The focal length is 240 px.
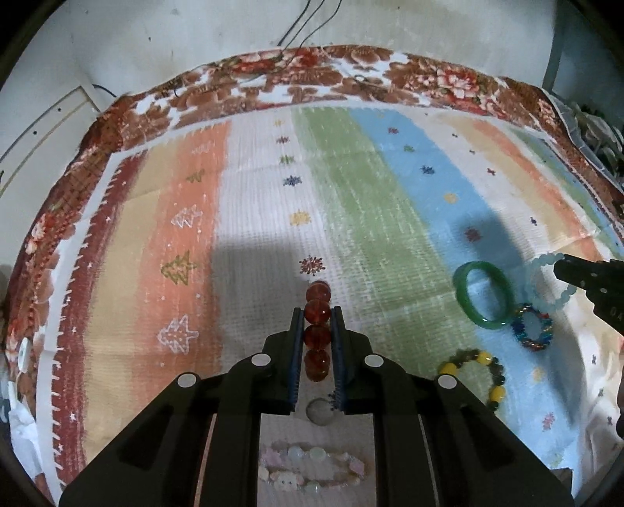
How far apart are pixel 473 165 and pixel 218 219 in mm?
394

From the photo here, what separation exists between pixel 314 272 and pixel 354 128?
0.283 metres

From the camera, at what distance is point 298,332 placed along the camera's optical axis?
0.096 m

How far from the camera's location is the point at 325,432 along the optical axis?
138mm

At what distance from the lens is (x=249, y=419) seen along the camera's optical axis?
4.9 cm

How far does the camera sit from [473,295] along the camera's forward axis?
0.196m

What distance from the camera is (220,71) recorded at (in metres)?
0.553

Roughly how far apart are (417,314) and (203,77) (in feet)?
2.793

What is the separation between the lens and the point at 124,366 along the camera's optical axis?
15.5 centimetres

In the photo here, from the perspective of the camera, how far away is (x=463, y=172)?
0.304 m

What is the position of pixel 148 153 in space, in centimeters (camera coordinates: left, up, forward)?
(33.6, 20.7, 35.9)

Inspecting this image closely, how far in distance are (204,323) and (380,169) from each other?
275mm

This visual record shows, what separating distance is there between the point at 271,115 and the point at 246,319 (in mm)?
388

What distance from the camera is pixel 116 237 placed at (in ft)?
0.800

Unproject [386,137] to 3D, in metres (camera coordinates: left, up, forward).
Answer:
(-0.116, 0.199, 0.349)

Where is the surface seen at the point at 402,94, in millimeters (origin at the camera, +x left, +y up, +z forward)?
(-226, 428, 496)

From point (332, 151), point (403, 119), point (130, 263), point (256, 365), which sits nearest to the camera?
point (256, 365)

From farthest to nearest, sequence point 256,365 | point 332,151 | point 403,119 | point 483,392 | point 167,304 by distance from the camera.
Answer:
point 403,119, point 332,151, point 167,304, point 483,392, point 256,365

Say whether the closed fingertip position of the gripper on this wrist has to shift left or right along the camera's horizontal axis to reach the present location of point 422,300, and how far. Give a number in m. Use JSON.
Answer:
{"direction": "right", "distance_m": 0.095}

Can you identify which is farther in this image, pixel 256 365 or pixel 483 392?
pixel 483 392

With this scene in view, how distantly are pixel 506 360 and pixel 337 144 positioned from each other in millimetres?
349

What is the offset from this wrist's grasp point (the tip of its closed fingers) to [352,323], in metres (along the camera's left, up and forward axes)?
(-0.029, -0.019, 0.057)

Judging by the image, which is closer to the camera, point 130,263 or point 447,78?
point 130,263

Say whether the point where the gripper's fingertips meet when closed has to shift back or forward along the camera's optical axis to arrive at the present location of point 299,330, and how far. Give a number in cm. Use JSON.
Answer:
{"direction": "back", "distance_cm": 3.2}

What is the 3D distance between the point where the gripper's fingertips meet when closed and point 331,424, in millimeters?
86

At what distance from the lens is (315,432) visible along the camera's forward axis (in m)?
0.138

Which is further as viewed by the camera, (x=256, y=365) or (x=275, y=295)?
(x=275, y=295)
